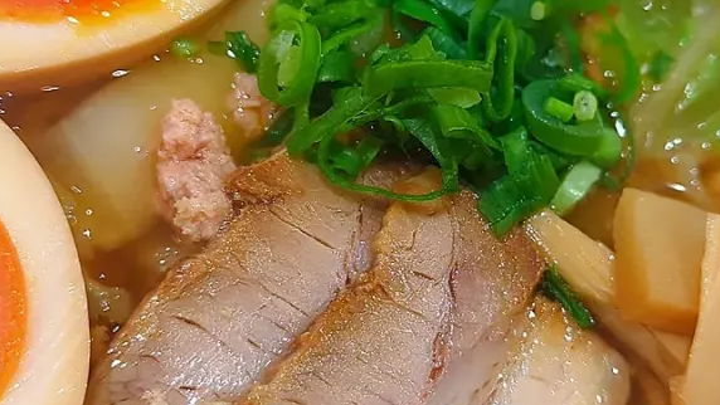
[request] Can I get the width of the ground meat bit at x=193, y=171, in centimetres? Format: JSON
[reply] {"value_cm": 1.0}
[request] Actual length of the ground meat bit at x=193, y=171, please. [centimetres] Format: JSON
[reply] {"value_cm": 1.8}
